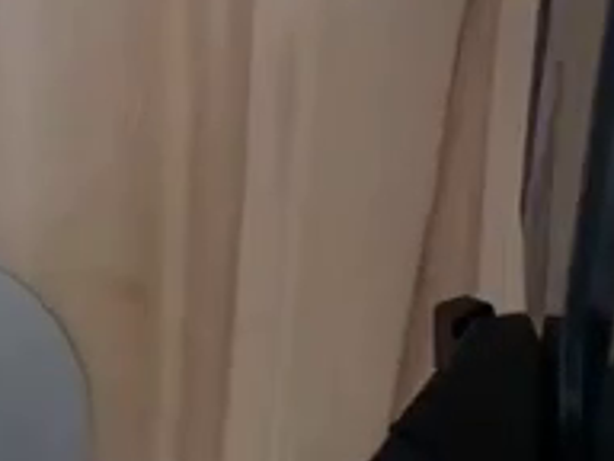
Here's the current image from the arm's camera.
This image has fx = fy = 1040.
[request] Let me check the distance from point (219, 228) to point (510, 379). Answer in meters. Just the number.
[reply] 0.230
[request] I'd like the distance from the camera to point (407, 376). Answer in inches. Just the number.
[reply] 11.8
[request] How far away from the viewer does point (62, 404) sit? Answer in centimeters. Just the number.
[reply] 34.0
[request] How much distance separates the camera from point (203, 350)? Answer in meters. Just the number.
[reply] 0.326
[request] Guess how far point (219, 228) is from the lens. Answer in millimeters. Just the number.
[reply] 311
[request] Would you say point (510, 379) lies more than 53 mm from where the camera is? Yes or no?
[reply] yes
